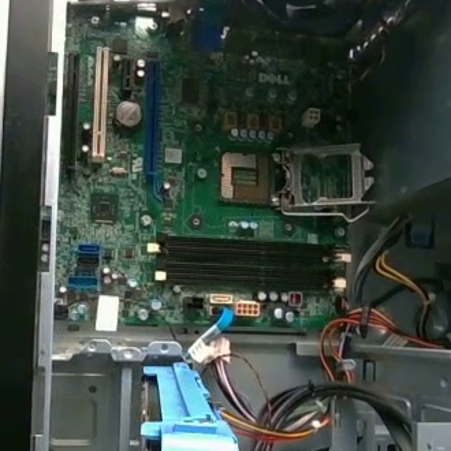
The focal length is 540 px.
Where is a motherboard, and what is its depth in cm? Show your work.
Position in the image: (181, 135)
Opposite edges: (199, 326), (212, 49)
Size in pixels = sqrt((212 - 199)^2 + (326 - 49)^2) = 277 px
True size ≈ 22.1 cm
Depth = focal length * true size / size in pixels = 540 * 22.1 / 277 = 43.1 cm
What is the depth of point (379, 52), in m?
0.409
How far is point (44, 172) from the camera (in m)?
0.254
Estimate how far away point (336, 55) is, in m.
0.439
